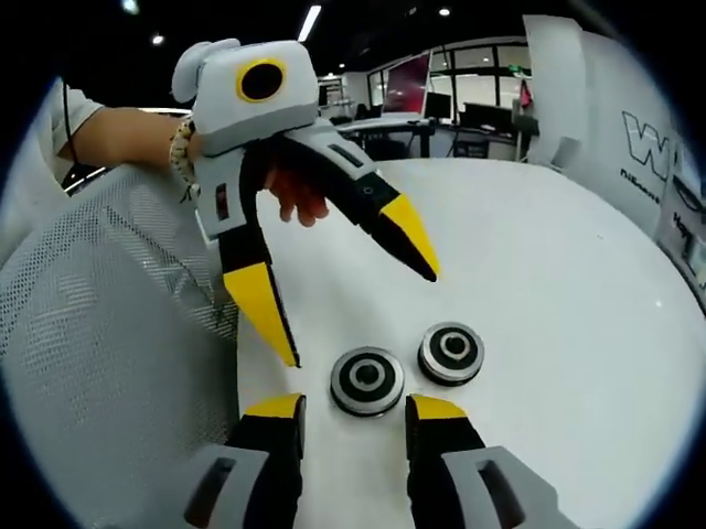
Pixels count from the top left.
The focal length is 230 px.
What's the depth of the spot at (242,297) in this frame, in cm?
9.3

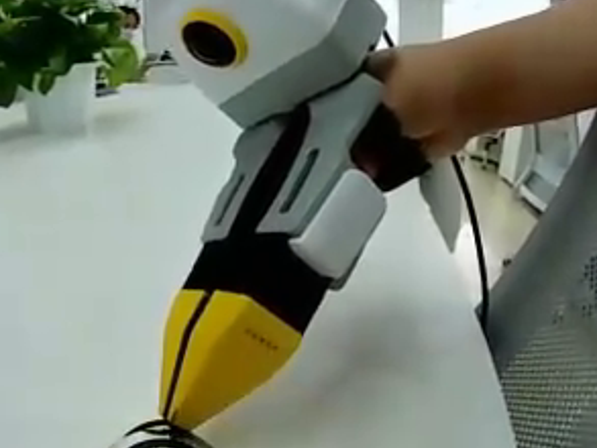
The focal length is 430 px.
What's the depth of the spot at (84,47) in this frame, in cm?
63.9

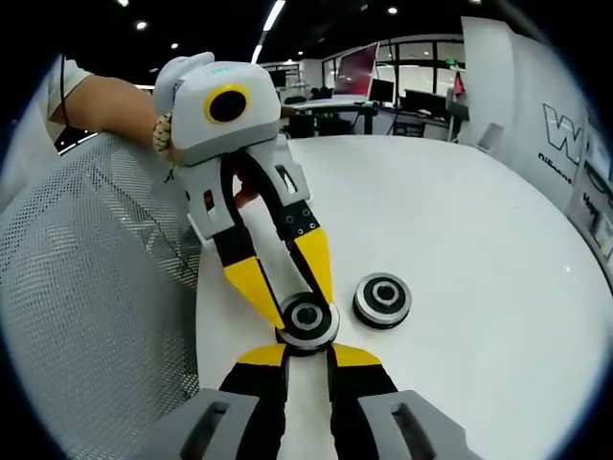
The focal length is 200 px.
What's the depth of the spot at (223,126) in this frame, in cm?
10.1

